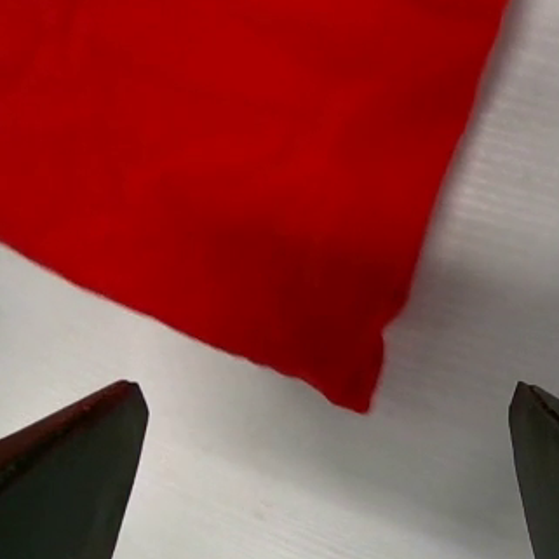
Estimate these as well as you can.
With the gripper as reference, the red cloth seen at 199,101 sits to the left.
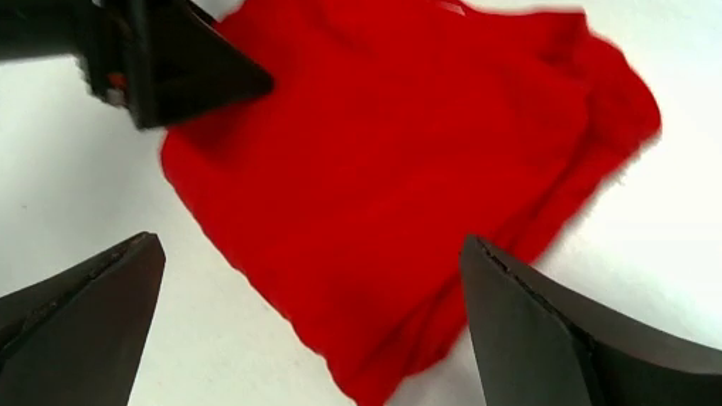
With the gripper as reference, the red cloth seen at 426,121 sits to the right.
